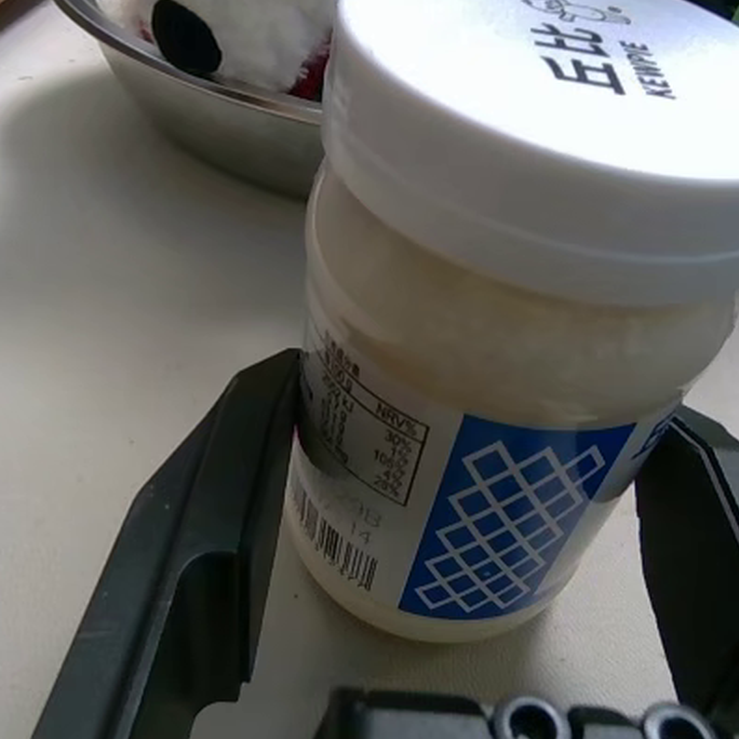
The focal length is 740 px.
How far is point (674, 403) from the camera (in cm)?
8.3
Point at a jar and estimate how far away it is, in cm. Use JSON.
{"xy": [570, 161], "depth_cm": 6.0}
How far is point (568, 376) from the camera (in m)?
0.074
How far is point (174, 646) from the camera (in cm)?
6.7
